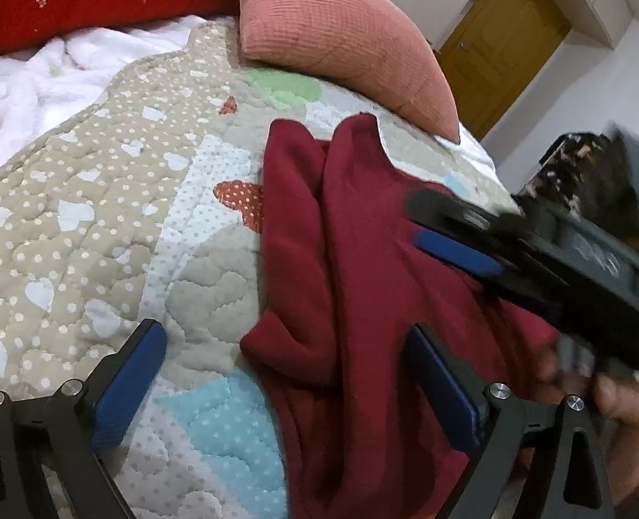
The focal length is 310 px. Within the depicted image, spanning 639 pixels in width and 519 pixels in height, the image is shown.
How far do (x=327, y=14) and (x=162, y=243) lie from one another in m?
0.307

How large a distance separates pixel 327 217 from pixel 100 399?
0.382 feet

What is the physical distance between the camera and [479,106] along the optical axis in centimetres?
244.0

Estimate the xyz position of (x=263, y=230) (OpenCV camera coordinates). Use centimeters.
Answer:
(-2.7, -1.4, 14.7)

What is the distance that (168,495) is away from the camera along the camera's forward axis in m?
0.066

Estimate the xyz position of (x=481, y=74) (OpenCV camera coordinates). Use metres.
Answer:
(1.547, -1.649, 2.181)

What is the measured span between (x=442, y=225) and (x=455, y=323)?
0.048 metres

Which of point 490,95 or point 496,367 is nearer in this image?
point 496,367

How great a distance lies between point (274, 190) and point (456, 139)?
0.458 metres

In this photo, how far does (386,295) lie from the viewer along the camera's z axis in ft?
0.410

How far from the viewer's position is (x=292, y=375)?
105 millimetres

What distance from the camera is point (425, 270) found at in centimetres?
14.9

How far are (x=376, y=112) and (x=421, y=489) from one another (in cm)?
38.4

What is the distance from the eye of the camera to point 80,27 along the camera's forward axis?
0.158 m

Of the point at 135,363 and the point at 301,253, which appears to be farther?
the point at 301,253

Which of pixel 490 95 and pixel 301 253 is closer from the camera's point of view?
pixel 301 253

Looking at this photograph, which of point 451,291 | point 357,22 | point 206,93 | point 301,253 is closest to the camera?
point 301,253

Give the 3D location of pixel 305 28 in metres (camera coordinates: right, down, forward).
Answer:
(-0.008, -0.235, 0.251)

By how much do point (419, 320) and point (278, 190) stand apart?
9.1cm

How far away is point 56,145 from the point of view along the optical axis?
105 millimetres

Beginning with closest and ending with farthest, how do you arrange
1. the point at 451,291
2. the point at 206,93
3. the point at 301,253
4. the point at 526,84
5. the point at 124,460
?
the point at 124,460 < the point at 301,253 < the point at 451,291 < the point at 206,93 < the point at 526,84

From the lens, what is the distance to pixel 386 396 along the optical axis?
0.099 meters

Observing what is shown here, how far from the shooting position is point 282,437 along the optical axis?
0.329 feet
